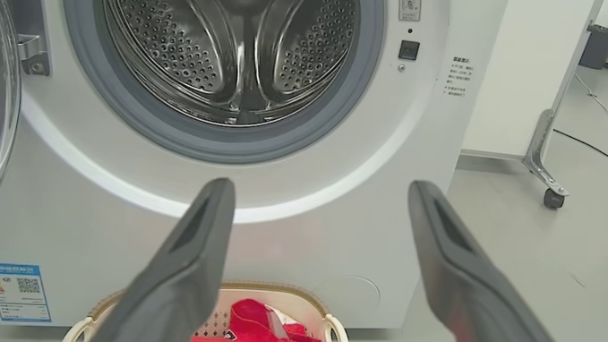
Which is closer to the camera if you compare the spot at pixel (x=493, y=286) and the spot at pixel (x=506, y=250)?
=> The spot at pixel (x=493, y=286), I think.
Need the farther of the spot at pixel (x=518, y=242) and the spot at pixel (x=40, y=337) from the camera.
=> The spot at pixel (x=518, y=242) sits farther back.
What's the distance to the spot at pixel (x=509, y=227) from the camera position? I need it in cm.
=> 110.9 cm or so.
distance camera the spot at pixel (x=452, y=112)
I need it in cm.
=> 49.4 cm from the camera.
